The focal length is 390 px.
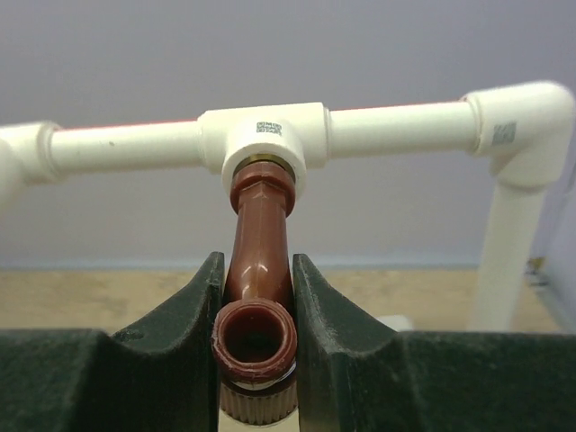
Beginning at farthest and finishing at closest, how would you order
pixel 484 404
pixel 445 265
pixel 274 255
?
pixel 445 265, pixel 274 255, pixel 484 404

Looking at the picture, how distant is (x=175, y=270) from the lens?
0.72 metres

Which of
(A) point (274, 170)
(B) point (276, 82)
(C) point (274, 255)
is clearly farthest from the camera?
(B) point (276, 82)

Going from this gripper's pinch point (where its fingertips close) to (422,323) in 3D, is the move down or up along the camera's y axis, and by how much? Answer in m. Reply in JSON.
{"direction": "down", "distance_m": 0.137}

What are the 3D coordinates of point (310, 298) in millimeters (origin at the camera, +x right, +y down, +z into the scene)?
(6, 21, 99)

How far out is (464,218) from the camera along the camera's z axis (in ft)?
2.18

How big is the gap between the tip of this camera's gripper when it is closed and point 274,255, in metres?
0.03

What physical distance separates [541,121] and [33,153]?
0.23 m

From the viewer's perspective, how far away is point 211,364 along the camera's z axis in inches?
3.50

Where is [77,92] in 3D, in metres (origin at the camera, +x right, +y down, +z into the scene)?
(-0.330, -0.195, 0.595)

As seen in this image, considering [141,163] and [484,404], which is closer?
[484,404]

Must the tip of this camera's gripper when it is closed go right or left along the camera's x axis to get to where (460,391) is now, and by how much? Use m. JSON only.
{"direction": "right", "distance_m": 0.025}

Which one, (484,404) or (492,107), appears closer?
(484,404)

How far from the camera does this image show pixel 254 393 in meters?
0.09

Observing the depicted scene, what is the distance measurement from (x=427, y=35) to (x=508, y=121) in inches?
16.07

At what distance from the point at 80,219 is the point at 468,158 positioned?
689 millimetres

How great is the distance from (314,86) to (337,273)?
0.31 m

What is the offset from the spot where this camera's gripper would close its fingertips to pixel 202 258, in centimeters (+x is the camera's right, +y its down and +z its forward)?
(-15.7, 6.5, 60.1)

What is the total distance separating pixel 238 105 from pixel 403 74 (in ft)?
0.79

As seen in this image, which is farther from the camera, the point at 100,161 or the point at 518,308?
the point at 518,308

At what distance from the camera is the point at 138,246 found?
74.8cm

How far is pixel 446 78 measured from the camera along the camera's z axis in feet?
1.82

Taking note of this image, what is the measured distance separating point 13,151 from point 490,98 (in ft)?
0.73

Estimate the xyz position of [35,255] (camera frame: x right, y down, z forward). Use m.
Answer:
(-0.530, 0.082, 0.784)

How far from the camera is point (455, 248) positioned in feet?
2.28

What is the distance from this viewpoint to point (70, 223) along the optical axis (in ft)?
2.40

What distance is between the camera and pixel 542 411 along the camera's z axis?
0.03 meters
